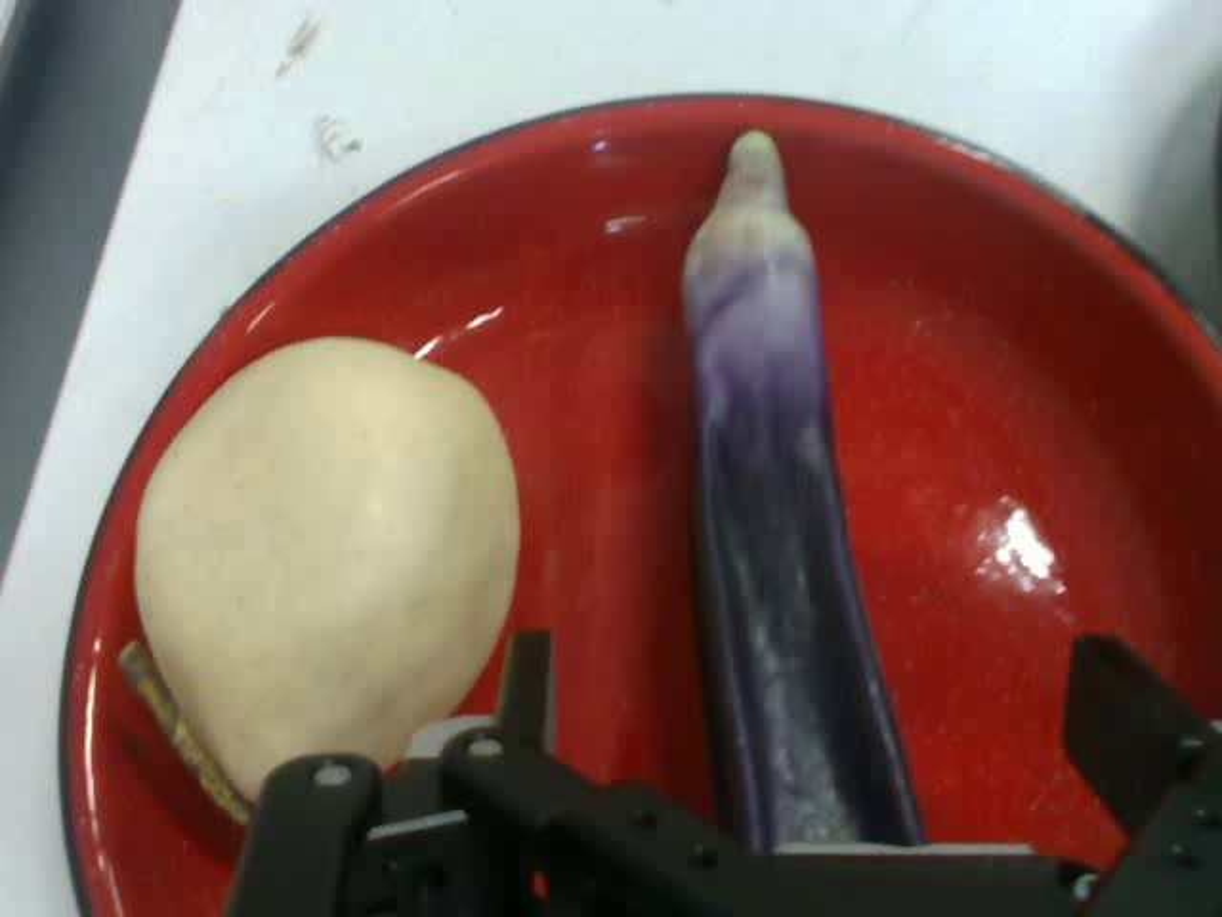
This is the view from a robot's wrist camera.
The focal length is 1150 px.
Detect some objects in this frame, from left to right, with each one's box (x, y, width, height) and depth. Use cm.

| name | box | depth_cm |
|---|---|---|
| red bowl | [61, 97, 1161, 820] | 24.9 |
| beige round vegetable | [136, 338, 383, 461] | 20.1 |
| purple eggplant | [684, 132, 240, 720] | 20.5 |

